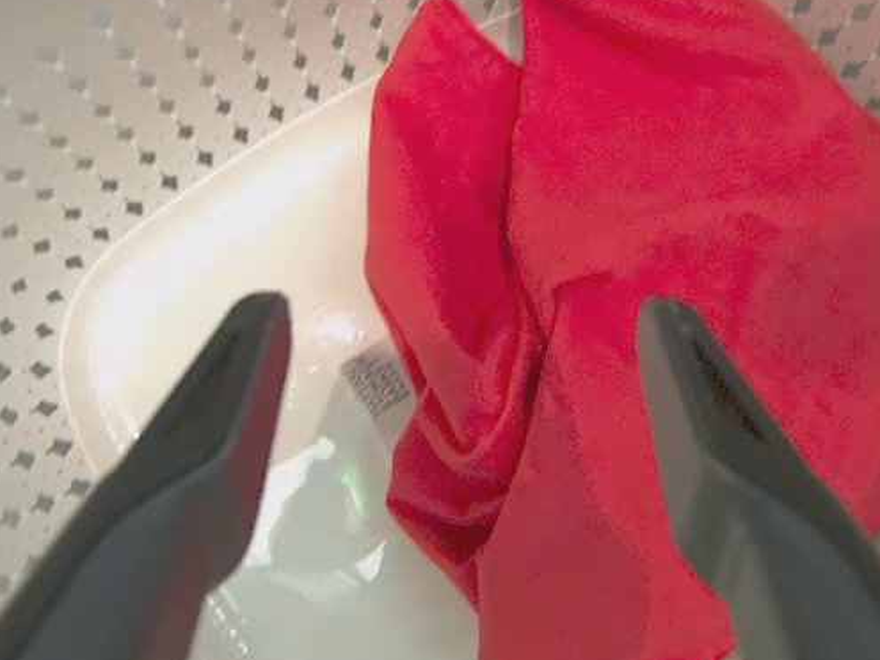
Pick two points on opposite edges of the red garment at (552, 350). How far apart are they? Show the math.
Actual size ≈ 17.1 cm
Opposite edges: (388, 493), (847, 94)
Apparent size = √((847 - 388)² + (493 - 94)²) = 608 px
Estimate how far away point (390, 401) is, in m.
0.276
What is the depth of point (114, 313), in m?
0.248
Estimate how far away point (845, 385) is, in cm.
22.5
